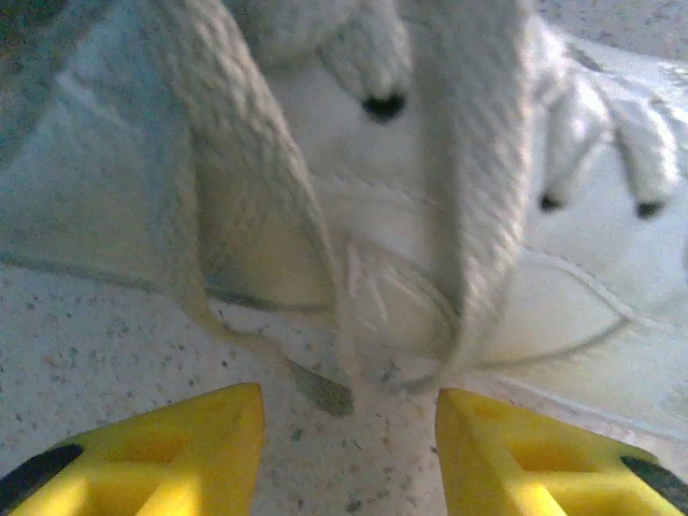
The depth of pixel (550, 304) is 6.3cm.
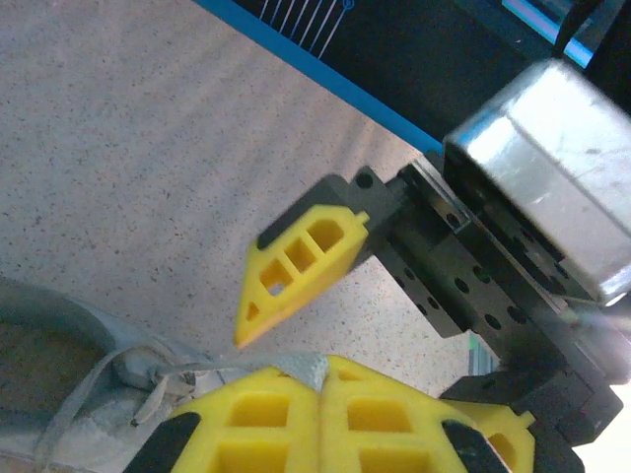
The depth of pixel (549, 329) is 11.8cm.
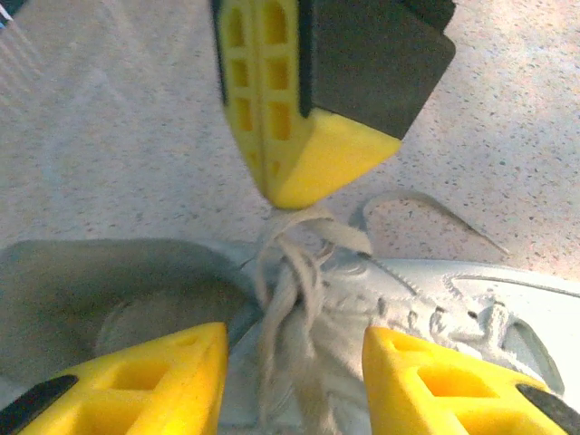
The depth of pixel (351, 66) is 8.3cm.
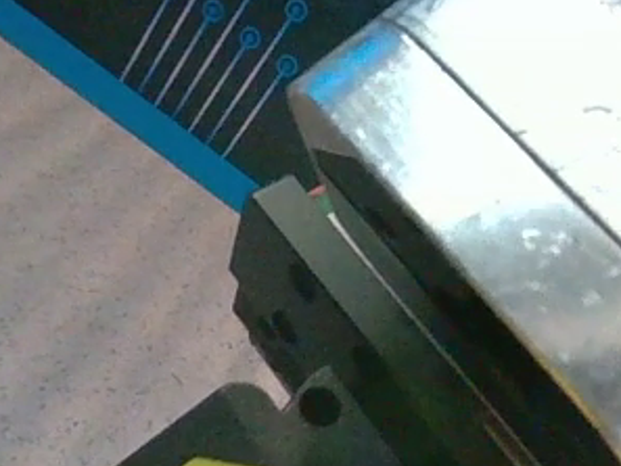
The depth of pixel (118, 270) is 49.7cm.
